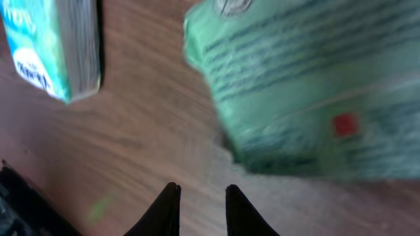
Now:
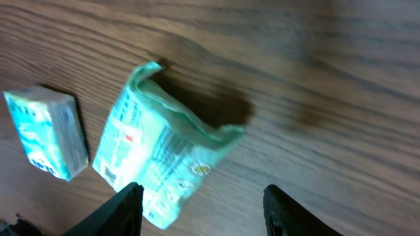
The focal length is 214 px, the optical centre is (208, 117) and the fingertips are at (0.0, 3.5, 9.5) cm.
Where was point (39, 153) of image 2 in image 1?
[30, 51]
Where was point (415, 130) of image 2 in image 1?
out of view
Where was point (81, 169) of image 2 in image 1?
[88, 94]
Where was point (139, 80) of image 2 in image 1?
out of view
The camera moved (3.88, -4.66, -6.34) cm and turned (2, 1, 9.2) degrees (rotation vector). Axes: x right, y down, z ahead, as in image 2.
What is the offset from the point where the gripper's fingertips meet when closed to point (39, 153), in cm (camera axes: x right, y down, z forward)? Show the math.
Match in image 1: (30, 51)
Lens distortion: small
Corrected for the turn = (30, 51) rotated by (-2, -1, -9.2) degrees = (17, 88)
Parallax in y = 88 − 153 = -65 px
Pixels from centre = 88 − 117 = -29 px
Depth = (focal length × move down − pixels from centre × move ahead) ÷ parallax = (214 × (-4.66) − (-29) × (-6.34)) ÷ (-65) = (-997.24 − 183.86) ÷ (-65) = -1181.1 ÷ (-65) = 18.2 cm
Right of the camera ≈ -14.5 cm
Down from the camera ≈ 3.2 cm
Offset = (right, down, depth) − fingertips = (-14.5, 3.2, 18.2) − (0.0, 3.5, 9.5) = (-14.5, -0.3, 8.7) cm
Between the fingers? no
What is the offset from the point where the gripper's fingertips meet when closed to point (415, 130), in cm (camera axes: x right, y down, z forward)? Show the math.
Match in image 1: out of view, so can't triangulate
Estimated depth ≈ 9.0 cm
Right of the camera ≈ 8.9 cm
Down from the camera ≈ 0.6 cm
Offset = (right, down, depth) − fingertips = (8.9, 0.6, 9.0) − (0.0, 3.5, 9.5) = (8.9, -2.9, -0.5) cm
Between the fingers? no
